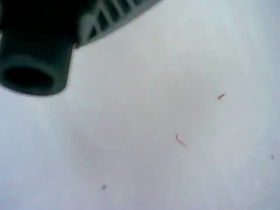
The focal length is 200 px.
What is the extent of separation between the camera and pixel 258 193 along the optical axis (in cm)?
21.1

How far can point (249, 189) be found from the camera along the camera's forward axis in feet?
0.698

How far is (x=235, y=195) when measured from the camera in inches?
8.59

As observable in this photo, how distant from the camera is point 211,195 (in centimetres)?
22.5
